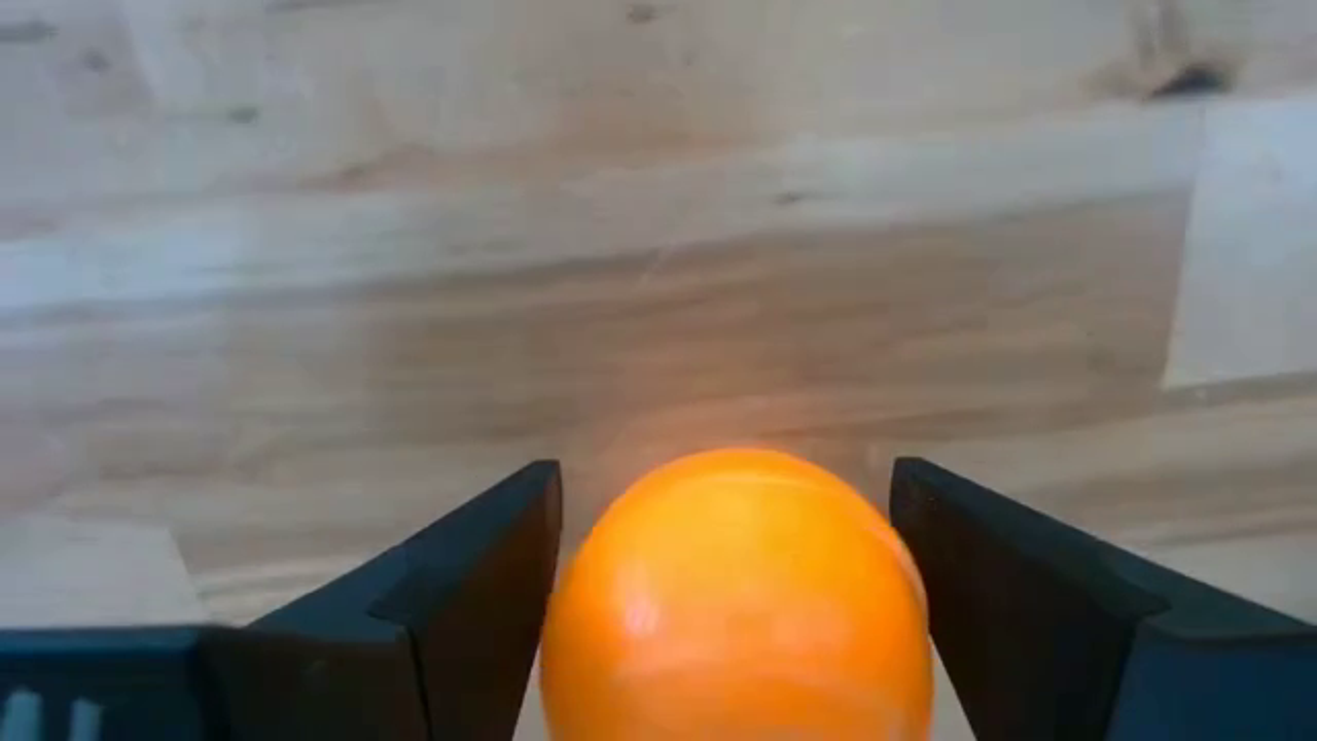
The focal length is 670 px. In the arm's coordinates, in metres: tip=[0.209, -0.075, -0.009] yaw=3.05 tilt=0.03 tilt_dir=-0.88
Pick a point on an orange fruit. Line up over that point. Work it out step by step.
Orange fruit: pixel (735, 600)
Going straight down, the gripper lands at: (735, 488)
Offset right in the picture ≈ -0.003 m
Offset up in the picture ≈ 0.007 m (measured parallel to the ground, though from here the point appears below the landing spot)
Picture right, in the arm's axes = (cos(yaw), sin(yaw)) = (cos(3.05), sin(3.05)) = (-0.996, 0.091)
Picture up, in the arm's axes = (-sin(yaw), cos(yaw)) = (-0.091, -0.996)
Move = offset right * picture right + offset up * picture up = -0.003 * (-0.996, 0.091) + 0.007 * (-0.091, -0.996) = (0.002, -0.007) m
Goal = tip + move = (0.209, -0.075) + (0.002, -0.007) = (0.211, -0.082) m
Length of the move = sqrt(0.002^2 + (-0.007)^2) = 0.007 m
Lined up already (within 0.02 m)? 0.007 < 0.02, so yes
